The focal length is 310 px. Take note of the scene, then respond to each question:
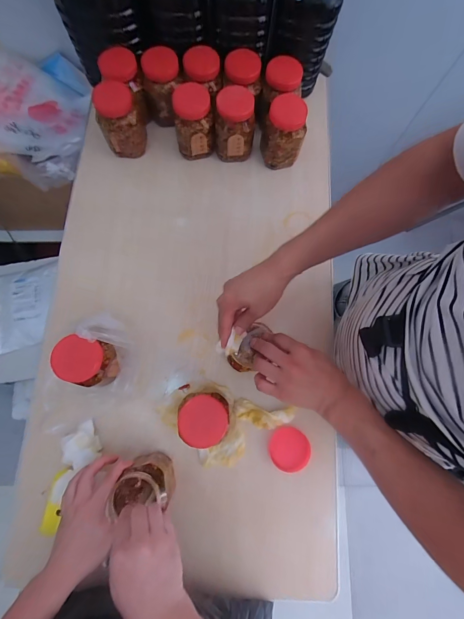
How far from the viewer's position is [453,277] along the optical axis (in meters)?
0.311

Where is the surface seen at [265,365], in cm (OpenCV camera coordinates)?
(4.4, 7.5, 41.1)

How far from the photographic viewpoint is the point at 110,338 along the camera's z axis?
18.56 inches

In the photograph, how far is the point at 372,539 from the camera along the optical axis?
1.463 meters

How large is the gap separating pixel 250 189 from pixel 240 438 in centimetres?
58.4

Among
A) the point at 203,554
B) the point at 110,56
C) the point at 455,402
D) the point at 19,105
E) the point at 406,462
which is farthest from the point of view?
the point at 19,105

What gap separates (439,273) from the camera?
34.6cm

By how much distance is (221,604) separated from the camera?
44.5 centimetres

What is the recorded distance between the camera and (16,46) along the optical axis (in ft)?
2.273

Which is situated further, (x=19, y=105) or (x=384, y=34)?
(x=384, y=34)

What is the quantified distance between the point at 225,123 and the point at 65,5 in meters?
0.329

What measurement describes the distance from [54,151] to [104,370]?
1.662ft

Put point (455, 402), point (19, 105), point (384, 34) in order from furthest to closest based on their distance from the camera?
point (384, 34) > point (19, 105) > point (455, 402)

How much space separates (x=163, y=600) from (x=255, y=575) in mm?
274

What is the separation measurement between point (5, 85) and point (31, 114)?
0.244 ft

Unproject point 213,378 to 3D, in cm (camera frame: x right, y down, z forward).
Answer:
(-3.4, 12.9, 57.3)

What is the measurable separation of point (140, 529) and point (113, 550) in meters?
0.032

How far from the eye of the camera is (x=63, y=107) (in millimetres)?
758

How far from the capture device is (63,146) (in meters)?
0.661

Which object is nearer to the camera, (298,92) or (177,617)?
(177,617)

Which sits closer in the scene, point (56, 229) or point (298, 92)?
point (298, 92)

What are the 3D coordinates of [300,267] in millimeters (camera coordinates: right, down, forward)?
(85, -53, 380)

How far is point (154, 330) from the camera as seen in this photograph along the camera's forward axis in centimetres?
56.2
